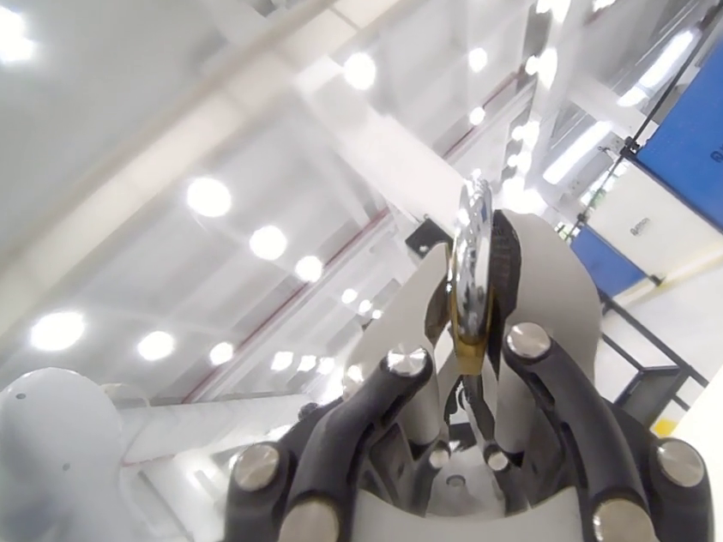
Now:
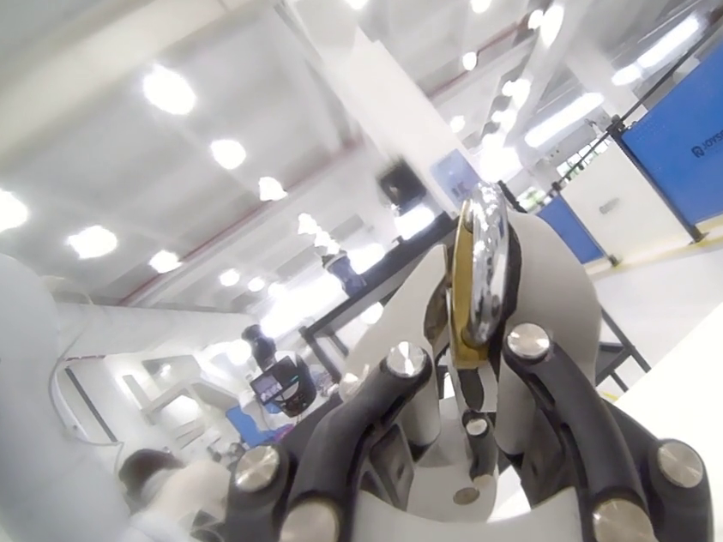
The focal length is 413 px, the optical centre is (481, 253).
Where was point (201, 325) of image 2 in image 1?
[261, 411]
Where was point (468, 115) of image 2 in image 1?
[485, 165]
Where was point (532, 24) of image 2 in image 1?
[529, 70]
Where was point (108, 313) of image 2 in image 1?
[174, 412]
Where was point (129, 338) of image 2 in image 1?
[195, 433]
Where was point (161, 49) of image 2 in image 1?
[195, 160]
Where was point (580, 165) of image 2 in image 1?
[602, 191]
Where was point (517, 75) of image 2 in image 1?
[525, 119]
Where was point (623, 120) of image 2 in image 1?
[635, 140]
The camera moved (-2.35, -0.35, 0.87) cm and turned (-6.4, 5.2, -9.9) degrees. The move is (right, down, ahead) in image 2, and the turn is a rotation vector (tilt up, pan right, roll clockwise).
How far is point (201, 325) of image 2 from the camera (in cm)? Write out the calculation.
Same point in image 1: (261, 411)
Lens distortion: too large to triangulate
Depth by eye ~ 524.3 cm
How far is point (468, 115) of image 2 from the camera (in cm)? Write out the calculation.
Same point in image 1: (485, 165)
Lens distortion: small
With the camera's turn undone = (485, 165) rotated by (6.4, -5.2, 9.9) degrees = (467, 114)
Shift in x = 467 - 468 = -1 px, too small to triangulate
Depth by eye ~ 565.1 cm
